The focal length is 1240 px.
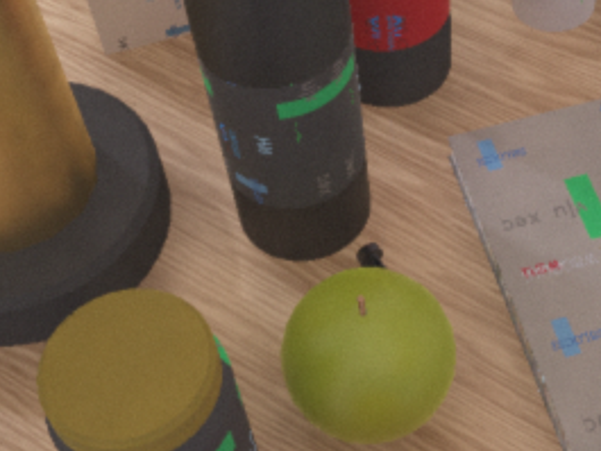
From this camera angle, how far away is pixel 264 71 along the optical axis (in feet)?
1.458

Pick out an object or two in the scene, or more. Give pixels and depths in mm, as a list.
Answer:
- jar [155, 431]: 380 mm

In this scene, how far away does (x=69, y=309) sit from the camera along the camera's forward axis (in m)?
0.521

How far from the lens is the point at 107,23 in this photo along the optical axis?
612 mm

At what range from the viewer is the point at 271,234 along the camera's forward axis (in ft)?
1.749

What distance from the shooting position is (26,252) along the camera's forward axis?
521 mm

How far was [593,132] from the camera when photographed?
0.550m
